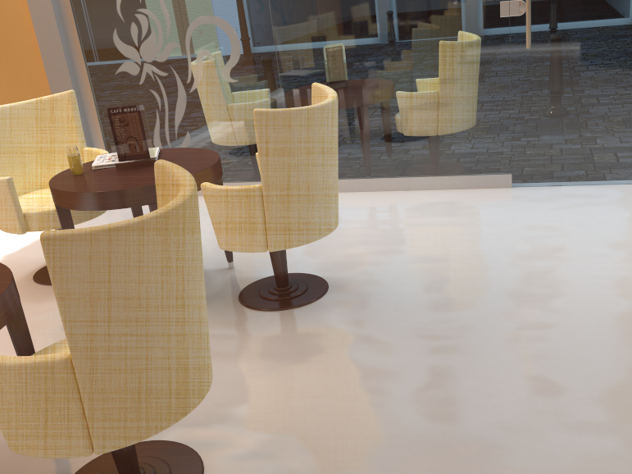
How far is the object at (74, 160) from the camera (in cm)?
377.2
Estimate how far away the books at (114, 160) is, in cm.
400.2
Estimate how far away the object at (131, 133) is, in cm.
375.2
